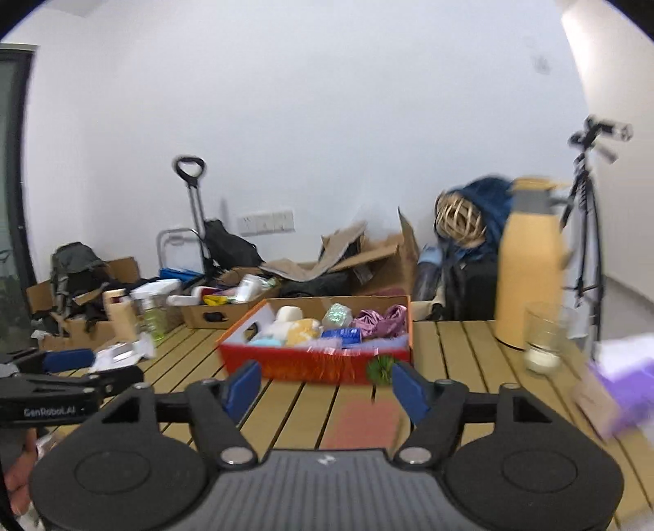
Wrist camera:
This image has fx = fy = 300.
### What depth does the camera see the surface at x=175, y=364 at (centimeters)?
57.4 cm

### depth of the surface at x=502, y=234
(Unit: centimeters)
86.1 cm

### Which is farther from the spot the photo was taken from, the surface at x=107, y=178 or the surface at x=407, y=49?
The surface at x=107, y=178

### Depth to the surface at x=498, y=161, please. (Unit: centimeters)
97.0 cm

